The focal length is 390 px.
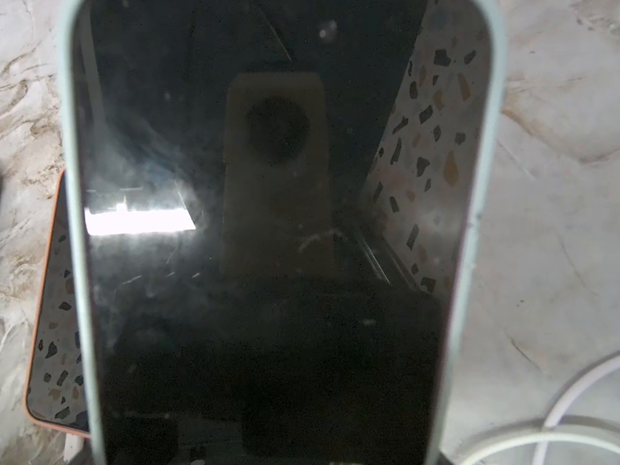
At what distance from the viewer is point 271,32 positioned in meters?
0.065

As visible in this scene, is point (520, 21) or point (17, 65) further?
point (17, 65)

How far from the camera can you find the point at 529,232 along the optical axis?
20.1 centimetres

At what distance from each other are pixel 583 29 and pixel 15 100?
34.5cm

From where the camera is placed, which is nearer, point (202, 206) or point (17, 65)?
point (202, 206)

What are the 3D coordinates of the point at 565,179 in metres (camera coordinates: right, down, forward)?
(0.120, -0.023, 0.204)

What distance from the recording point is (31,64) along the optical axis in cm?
25.6

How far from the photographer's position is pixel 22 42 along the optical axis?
260 millimetres

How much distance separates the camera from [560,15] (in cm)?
21.8

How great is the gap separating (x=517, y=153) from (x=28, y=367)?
0.291m

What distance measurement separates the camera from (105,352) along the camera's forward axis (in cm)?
7.2

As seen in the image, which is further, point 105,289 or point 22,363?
point 22,363

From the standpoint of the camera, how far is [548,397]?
7.39 inches

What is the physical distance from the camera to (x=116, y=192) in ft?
0.221

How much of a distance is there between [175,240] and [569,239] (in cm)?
19.3

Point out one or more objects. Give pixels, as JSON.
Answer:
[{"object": "phone", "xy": [273, 214]}]

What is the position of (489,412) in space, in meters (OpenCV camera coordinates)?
(0.081, 0.078, 0.188)

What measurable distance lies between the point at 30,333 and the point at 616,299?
1.038 feet
